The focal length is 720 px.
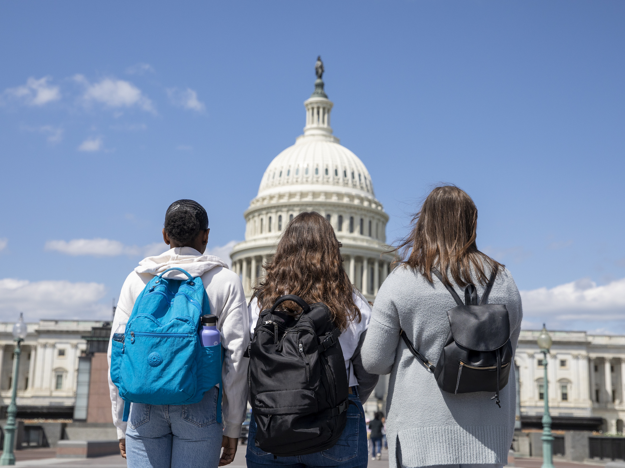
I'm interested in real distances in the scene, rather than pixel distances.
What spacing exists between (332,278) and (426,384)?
1032 millimetres

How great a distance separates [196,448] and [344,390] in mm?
1011

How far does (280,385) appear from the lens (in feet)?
13.8

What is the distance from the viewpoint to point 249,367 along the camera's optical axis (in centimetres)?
452

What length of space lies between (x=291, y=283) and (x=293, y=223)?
1.59ft

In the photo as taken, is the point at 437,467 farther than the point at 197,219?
No

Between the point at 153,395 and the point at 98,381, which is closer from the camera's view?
the point at 153,395

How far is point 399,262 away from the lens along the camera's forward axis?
4.61 meters

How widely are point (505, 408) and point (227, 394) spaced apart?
1753 mm

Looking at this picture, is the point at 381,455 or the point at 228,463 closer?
the point at 228,463

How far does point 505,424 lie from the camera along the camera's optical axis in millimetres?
4269

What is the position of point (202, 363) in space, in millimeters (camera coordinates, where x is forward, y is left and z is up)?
(4496, 682, -804)

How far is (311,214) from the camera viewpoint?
16.9ft

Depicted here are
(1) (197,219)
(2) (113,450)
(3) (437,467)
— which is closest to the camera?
(3) (437,467)

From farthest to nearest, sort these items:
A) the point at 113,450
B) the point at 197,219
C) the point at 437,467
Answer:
the point at 113,450 → the point at 197,219 → the point at 437,467

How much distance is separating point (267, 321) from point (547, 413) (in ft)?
68.9

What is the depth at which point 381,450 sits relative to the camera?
27.5 metres

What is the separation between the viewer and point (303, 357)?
4205 mm

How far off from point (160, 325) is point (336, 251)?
1.33m

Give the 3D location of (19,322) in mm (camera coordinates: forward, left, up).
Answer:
(23440, 9429, -2856)

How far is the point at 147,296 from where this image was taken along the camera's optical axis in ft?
15.0

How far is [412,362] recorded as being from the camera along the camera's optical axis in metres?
4.37

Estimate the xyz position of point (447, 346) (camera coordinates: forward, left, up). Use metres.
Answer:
(4.04, -0.76, -0.63)
